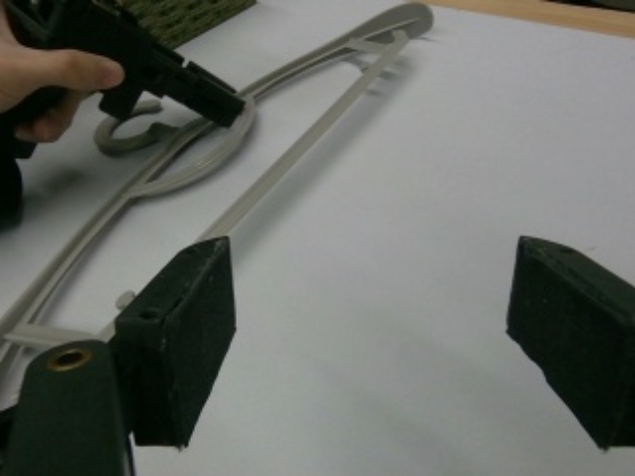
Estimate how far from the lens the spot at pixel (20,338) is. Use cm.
~22.0 centimetres
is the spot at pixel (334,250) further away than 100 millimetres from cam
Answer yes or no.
Yes
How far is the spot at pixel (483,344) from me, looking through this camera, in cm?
~18.1 centimetres
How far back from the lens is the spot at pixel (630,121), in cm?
~25.9 centimetres
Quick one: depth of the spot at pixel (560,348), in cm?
~8.2 centimetres
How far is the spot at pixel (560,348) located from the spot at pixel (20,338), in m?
~0.240 metres
